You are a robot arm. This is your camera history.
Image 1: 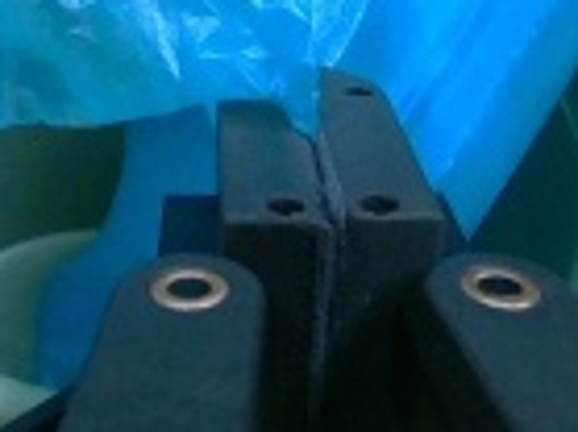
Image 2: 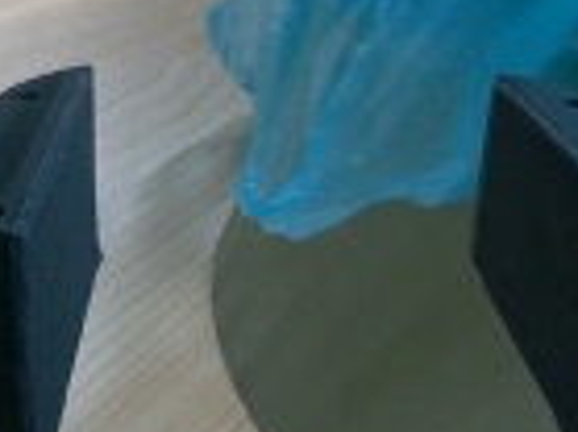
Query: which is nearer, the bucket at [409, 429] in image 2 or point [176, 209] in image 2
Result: the bucket at [409, 429] in image 2
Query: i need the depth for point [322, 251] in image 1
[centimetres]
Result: ~8.2 centimetres
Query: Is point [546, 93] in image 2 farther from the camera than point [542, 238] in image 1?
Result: no
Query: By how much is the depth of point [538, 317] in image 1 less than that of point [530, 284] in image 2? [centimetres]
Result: 2.5 centimetres
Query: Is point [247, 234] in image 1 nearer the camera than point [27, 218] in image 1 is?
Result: yes
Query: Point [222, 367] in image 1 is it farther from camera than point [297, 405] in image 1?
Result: no
